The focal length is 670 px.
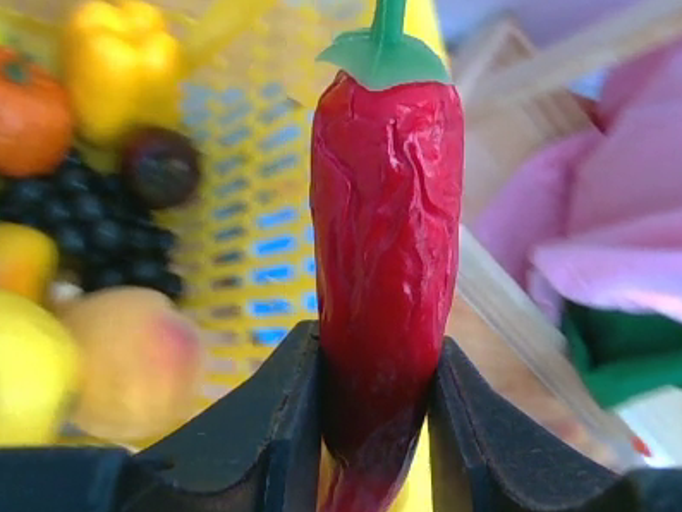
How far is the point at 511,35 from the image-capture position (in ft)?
2.08

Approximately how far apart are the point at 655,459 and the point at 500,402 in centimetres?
65.9

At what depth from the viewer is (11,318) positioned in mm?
286

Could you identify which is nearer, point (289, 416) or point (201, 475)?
point (201, 475)

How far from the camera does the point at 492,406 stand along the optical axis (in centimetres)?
9.6

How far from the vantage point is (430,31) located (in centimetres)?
28.8

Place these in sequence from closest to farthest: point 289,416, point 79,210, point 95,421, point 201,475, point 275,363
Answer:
point 201,475
point 289,416
point 275,363
point 95,421
point 79,210

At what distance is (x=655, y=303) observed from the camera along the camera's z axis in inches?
16.99

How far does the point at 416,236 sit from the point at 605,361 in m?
0.51

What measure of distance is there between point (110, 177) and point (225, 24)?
0.385 feet

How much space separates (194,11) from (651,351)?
16.30 inches

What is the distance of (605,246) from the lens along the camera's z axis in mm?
420

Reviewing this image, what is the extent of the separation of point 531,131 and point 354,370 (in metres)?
0.63

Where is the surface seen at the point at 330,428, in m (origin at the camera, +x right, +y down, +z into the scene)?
(-0.002, 0.033, 0.130)

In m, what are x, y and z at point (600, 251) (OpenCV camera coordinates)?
(0.162, -0.003, 0.409)

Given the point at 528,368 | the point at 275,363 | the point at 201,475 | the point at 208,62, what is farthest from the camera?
the point at 528,368

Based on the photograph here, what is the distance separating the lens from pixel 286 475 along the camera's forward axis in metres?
0.08

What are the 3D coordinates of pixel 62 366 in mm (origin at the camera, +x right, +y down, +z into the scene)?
(-119, 48, 293)

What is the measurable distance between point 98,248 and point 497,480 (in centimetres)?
36.4

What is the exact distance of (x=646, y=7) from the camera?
0.43 metres

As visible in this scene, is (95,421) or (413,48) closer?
(413,48)

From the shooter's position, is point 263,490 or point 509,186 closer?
point 263,490

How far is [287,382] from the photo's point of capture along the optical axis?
107 millimetres
